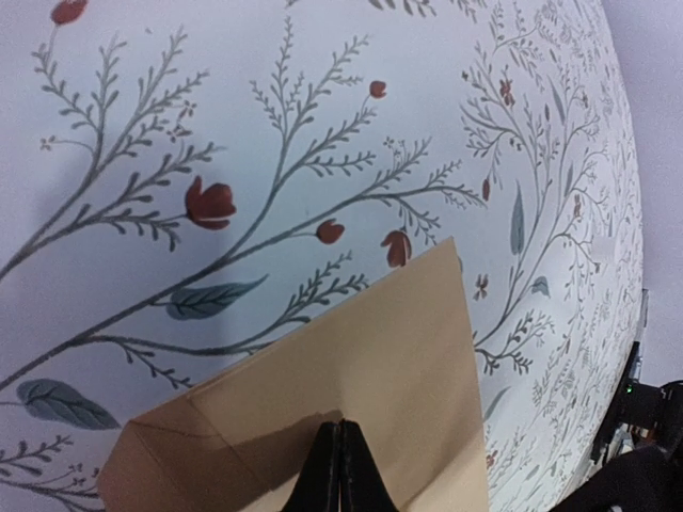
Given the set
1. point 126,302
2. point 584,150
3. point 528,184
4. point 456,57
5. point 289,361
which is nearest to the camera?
point 126,302

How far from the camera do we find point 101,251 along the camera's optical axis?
0.061 meters

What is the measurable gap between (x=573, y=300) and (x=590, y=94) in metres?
0.166

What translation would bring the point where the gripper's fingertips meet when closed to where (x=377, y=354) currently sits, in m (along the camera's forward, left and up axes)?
(0.010, -0.011, 0.021)

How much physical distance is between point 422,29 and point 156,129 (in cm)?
9.4

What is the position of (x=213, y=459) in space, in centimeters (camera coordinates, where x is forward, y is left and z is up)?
(7.7, 3.1, -5.2)

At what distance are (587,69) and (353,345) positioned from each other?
0.292m

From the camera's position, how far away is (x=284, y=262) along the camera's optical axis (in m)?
0.085

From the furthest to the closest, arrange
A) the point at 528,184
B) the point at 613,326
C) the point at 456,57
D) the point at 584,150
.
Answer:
the point at 613,326, the point at 584,150, the point at 528,184, the point at 456,57

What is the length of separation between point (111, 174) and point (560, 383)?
0.889 ft

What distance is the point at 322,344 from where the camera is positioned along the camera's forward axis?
92 mm

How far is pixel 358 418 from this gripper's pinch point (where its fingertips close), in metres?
0.009

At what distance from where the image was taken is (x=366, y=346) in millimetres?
101

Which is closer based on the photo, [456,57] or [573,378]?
[456,57]

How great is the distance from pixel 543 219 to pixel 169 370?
0.176 m

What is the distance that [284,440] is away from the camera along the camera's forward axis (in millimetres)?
88

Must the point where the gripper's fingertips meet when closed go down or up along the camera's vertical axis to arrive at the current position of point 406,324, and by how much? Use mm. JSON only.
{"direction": "up", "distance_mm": 29}

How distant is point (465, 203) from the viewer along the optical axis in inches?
4.90

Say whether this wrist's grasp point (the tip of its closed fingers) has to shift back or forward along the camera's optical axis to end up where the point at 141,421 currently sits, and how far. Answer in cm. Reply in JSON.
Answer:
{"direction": "back", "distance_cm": 2.7}

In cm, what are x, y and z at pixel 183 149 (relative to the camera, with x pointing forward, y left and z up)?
(7.0, 3.3, 2.1)

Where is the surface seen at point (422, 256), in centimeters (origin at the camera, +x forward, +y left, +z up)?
(11.2, -2.6, -0.2)

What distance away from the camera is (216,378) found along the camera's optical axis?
0.077m

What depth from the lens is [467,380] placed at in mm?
134

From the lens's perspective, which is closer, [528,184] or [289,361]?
[289,361]

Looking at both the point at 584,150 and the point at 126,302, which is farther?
the point at 584,150

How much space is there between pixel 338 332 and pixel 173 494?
0.203ft

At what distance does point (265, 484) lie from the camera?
3.34 inches
